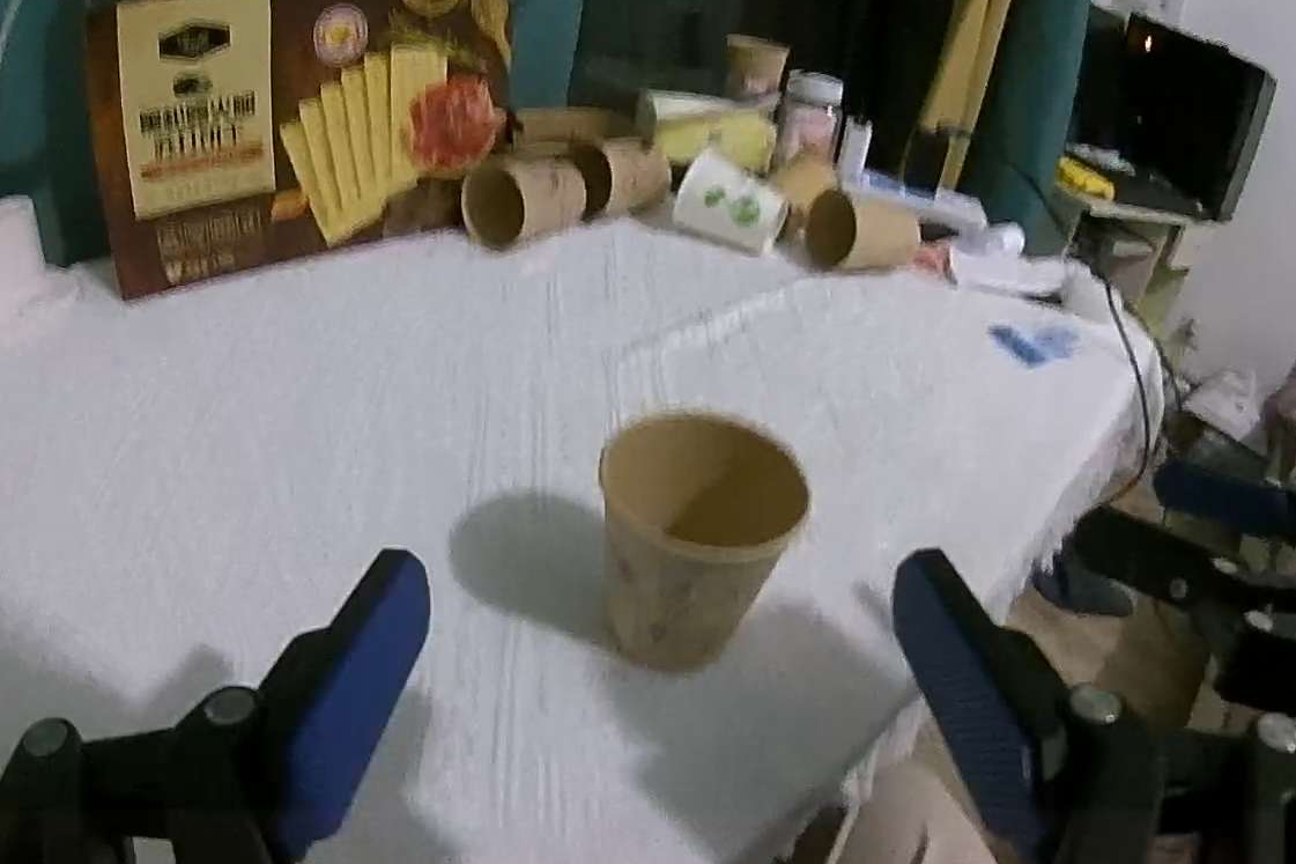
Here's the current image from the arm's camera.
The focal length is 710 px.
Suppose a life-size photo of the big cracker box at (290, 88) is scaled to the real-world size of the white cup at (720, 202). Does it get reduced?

yes

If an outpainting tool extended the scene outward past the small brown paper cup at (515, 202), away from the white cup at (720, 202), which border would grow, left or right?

left

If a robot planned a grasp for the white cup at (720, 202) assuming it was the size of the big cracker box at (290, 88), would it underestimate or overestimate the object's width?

overestimate

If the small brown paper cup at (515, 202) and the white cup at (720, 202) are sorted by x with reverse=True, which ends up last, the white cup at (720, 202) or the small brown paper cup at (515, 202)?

the small brown paper cup

